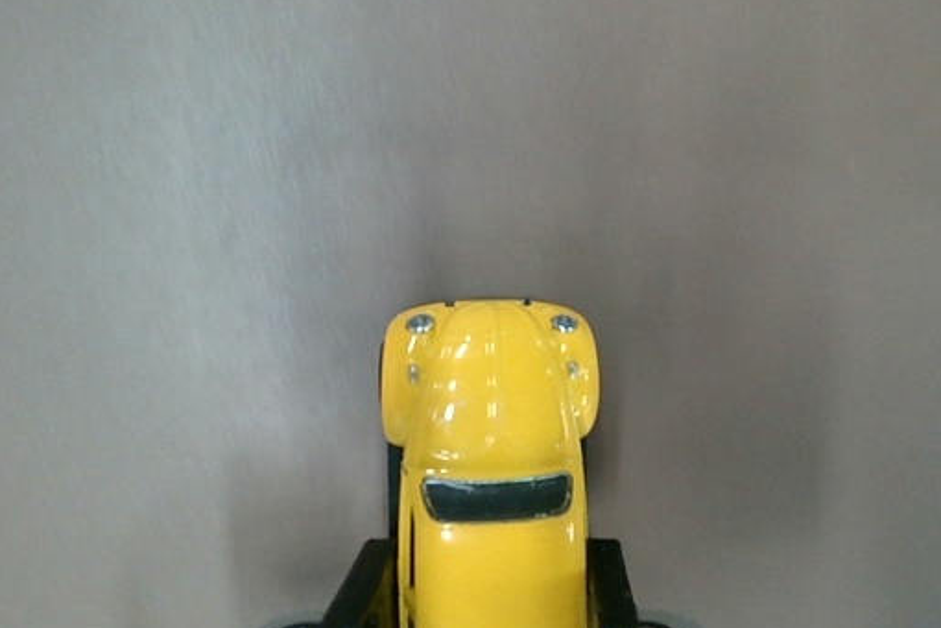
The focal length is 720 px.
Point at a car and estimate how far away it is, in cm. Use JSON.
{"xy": [488, 505], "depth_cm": 13.5}
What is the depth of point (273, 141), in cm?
16.1
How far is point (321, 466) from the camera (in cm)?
16.7
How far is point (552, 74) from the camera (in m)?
0.169
